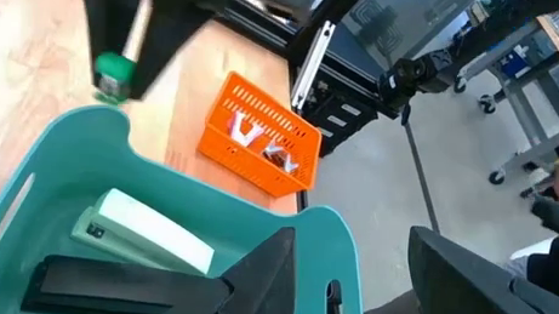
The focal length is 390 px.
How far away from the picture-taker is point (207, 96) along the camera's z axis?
1.814ft

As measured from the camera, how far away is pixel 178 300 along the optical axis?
32.2cm

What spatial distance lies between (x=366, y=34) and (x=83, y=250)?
2.03 metres

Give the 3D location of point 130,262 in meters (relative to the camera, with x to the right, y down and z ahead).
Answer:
(-0.135, 0.097, 0.368)

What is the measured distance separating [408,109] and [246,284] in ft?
2.76

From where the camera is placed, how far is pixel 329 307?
0.37 metres

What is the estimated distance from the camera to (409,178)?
252.2 centimetres

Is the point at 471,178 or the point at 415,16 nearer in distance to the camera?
the point at 415,16

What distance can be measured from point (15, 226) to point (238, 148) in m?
0.24

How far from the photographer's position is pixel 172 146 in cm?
47.2

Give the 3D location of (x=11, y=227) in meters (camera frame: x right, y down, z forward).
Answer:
(-0.176, 0.047, 0.273)

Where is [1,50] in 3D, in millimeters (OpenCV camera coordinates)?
(-273, -105, 416)

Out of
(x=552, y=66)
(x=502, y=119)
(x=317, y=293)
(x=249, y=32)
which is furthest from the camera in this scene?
(x=502, y=119)

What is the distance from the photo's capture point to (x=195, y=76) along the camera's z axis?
55.9cm

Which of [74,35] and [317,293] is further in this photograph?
[74,35]

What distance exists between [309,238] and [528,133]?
3.67 metres

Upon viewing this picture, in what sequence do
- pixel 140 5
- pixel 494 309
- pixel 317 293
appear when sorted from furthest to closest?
1. pixel 317 293
2. pixel 140 5
3. pixel 494 309

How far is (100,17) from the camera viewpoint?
233 millimetres

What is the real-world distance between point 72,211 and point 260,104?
26.4cm

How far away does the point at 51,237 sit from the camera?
0.35 meters

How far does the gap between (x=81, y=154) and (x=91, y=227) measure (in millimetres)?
73

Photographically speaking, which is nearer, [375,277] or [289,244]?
[289,244]

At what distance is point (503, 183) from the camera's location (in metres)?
3.38
